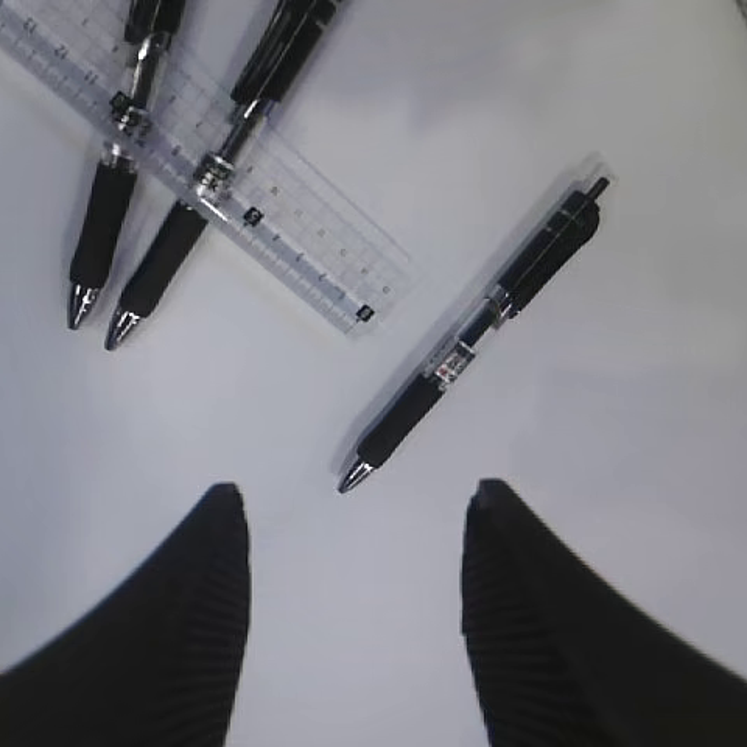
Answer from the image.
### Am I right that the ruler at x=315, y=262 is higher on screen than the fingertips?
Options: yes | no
yes

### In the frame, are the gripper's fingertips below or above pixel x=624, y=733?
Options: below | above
above

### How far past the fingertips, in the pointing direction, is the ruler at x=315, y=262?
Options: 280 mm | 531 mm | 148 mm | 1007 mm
148 mm

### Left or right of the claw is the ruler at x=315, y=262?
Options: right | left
left

